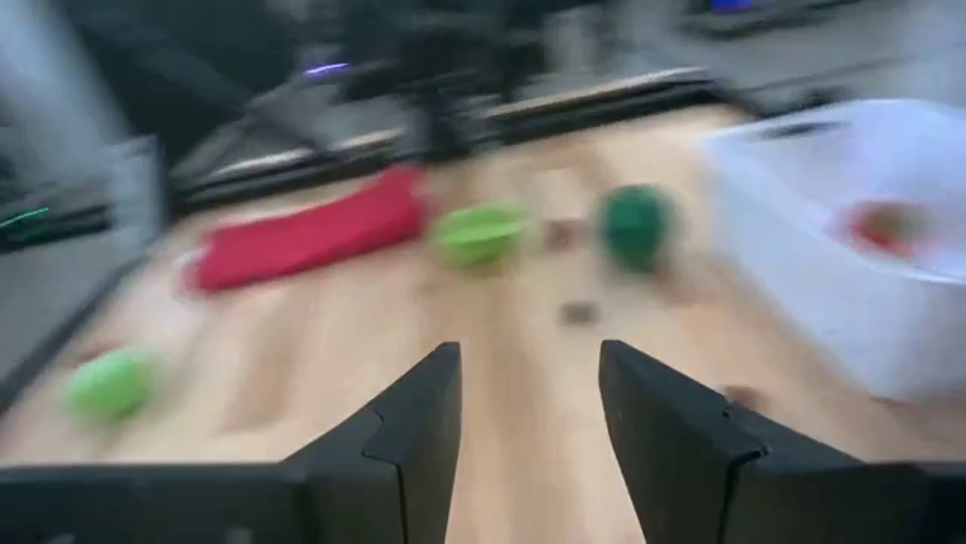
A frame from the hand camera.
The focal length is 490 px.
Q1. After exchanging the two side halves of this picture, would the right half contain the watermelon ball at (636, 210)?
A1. no

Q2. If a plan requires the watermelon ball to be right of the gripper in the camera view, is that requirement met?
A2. yes

